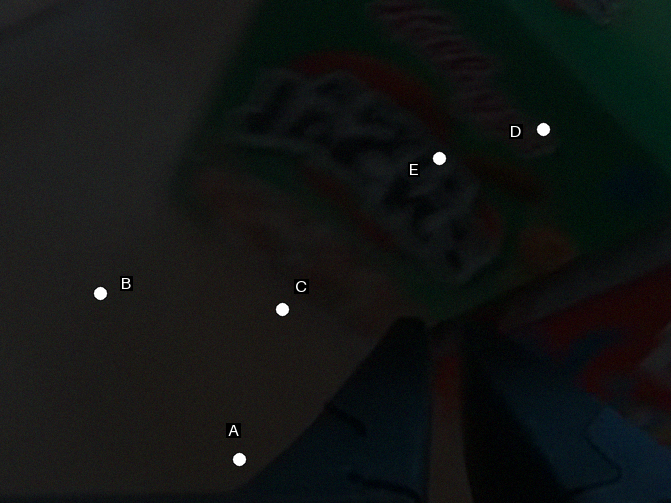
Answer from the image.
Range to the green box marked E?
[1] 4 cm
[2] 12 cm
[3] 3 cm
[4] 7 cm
2
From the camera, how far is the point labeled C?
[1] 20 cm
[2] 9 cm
1
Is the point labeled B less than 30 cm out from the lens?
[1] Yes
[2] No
1
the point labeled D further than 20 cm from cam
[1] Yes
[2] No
2
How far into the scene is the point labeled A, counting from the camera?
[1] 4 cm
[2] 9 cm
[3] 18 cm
3
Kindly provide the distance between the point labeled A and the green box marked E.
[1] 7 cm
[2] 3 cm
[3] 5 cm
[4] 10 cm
4
